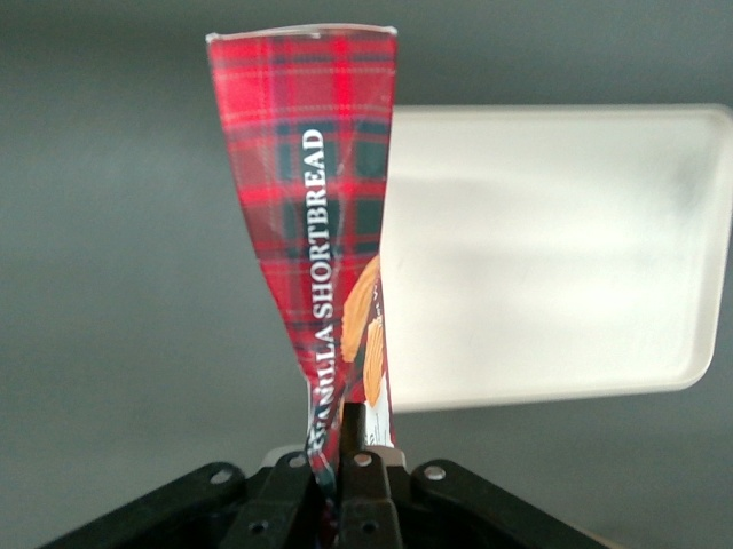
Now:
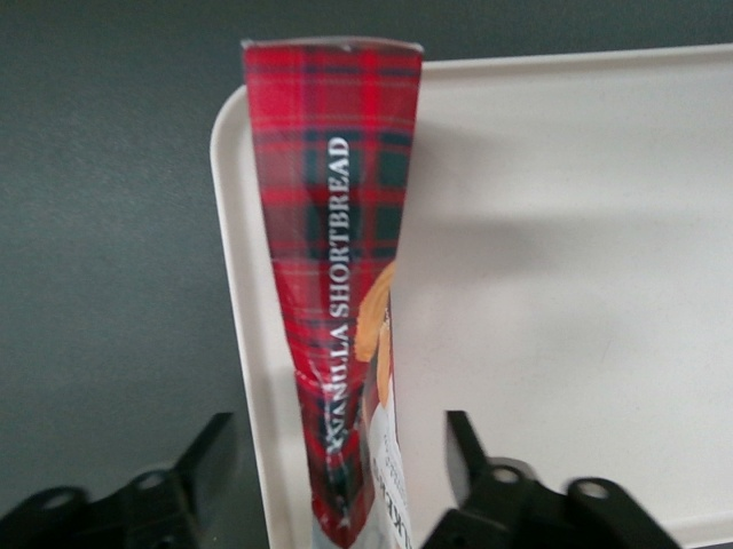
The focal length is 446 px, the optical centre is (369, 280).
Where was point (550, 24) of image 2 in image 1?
[495, 95]
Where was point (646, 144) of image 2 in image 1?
[547, 162]
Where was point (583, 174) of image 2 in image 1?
[511, 177]
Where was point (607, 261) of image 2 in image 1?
[524, 227]
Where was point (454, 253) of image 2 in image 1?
[437, 216]
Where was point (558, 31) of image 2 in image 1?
[499, 99]
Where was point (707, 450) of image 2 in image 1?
[582, 344]
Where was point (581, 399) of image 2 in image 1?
[507, 307]
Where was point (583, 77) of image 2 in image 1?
[513, 124]
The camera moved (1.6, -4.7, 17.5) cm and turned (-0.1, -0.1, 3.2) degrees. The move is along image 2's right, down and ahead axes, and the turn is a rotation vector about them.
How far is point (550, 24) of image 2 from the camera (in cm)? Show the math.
Match in image 1: (495, 95)
Lens distortion: small
With the camera's turn undone = (495, 95) rotated by (0.1, 0.1, -3.2) degrees = (485, 87)
Shift in x = 485 - 550 = -65 px
Pixels from centre = 485 - 369 = 116 px
Depth = (focal length * move right - pixels from centre * move ahead) / shift = (446 * 1.6 - 116 * 17.5) / (-65) = (713.6 - 2030) / (-65) = -1316.4 / (-65) = 20.3 cm
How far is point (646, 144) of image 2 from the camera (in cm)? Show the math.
Match in image 1: (547, 162)
Lens distortion: small
With the camera's turn undone = (547, 162) rotated by (0.1, 0.1, -3.2) degrees = (541, 151)
Shift in x = 541 - 646 = -105 px
Pixels from centre = 541 - 369 = 172 px
Depth = (focal length * move right - pixels from centre * move ahead) / shift = (446 * 1.6 - 172 * 17.5) / (-105) = (713.6 - 3010) / (-105) = -2296.4 / (-105) = 21.9 cm
